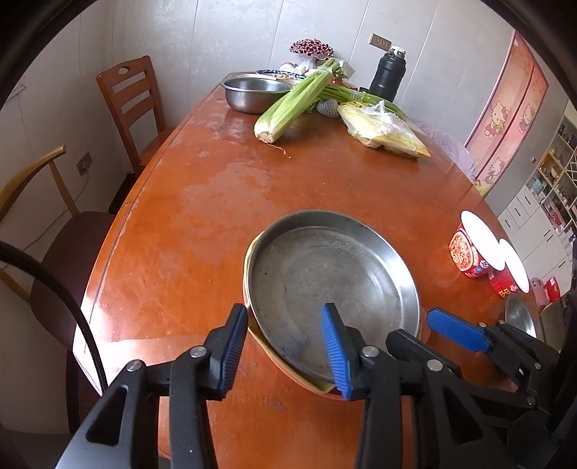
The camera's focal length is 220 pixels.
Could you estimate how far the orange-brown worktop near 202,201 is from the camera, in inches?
9.3 inches
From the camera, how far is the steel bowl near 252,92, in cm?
35.1 centimeters
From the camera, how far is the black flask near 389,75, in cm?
52.2 centimeters
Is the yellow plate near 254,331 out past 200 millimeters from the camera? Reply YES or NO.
NO
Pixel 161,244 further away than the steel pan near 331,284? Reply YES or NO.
YES
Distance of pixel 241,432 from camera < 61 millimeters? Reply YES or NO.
NO
